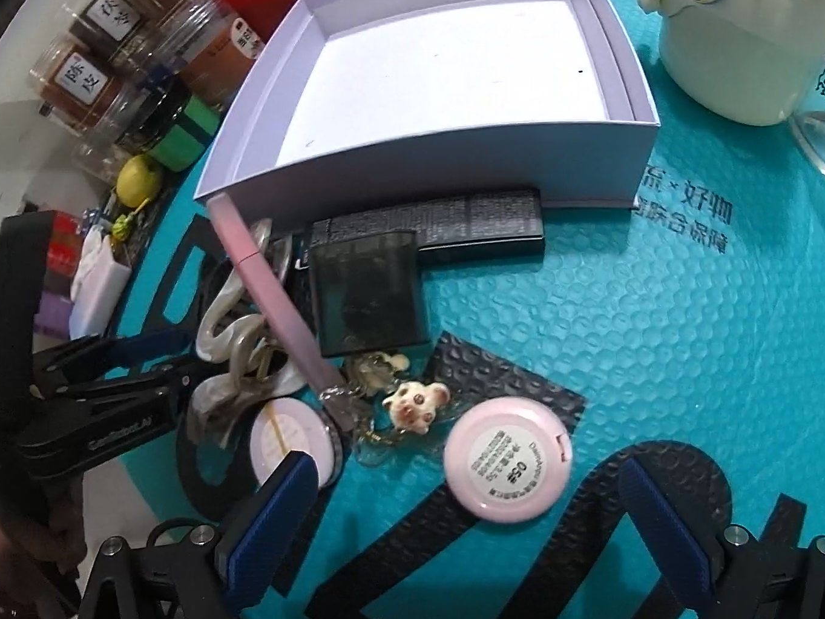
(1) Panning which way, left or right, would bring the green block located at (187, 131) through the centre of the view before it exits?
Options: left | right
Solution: left
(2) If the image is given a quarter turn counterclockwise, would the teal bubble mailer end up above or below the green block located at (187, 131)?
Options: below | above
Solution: above
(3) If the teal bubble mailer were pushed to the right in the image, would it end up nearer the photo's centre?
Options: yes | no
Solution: no
